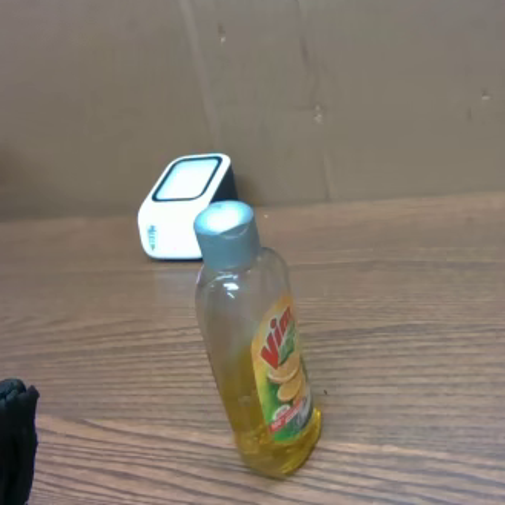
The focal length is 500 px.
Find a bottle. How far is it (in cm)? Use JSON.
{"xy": [246, 318], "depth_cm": 25.5}
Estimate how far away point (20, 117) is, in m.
0.732
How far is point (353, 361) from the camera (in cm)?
37.3
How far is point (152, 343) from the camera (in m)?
0.441
